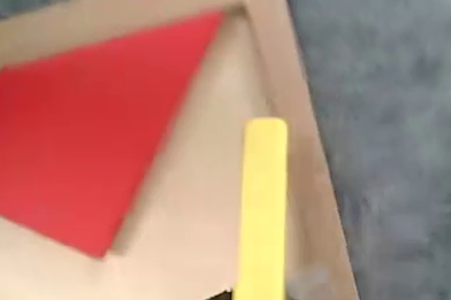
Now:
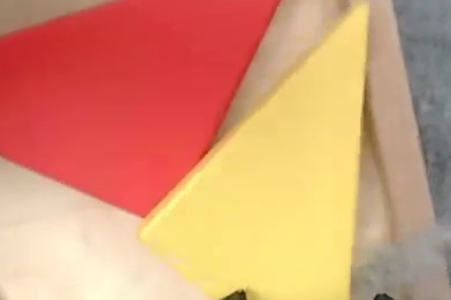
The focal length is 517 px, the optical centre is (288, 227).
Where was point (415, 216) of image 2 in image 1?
[328, 254]
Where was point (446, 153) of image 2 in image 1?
[359, 198]
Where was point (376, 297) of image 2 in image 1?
moved
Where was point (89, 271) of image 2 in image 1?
[24, 299]
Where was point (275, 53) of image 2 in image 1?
[201, 106]
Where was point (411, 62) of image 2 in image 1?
[325, 117]
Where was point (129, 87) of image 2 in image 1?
[63, 134]
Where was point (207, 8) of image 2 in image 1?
[136, 67]
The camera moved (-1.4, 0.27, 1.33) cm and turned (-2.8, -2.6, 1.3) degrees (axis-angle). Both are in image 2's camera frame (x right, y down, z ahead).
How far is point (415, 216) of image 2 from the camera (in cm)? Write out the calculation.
Same point in image 1: (328, 254)
Lens distortion: small
With the camera's turn undone = (328, 254) rotated by (2.8, 2.6, -1.3) degrees = (352, 228)
Parallax in x = 352 - 415 = -63 px
Pixels from centre = 352 - 288 = 64 px
Depth = (focal length × move right - pixels from centre × move ahead) / parallax = (517 × (-1.4) - 64 × 1.33) / (-63) = (-723.8 - 85.12) / (-63) = -808.92 / (-63) = 12.8 cm
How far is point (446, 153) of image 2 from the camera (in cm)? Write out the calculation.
Same point in image 1: (359, 198)
Lens distortion: small
With the camera's turn undone = (359, 198) rotated by (2.8, 2.6, -1.3) degrees = (382, 170)
Parallax in x = 382 - 446 = -64 px
Pixels from centre = 382 - 288 = 94 px
Depth = (focal length × move right - pixels from centre × move ahead) / parallax = (517 × (-1.4) - 94 × 1.33) / (-64) = (-723.8 - 125.02) / (-64) = -848.82 / (-64) = 13.3 cm
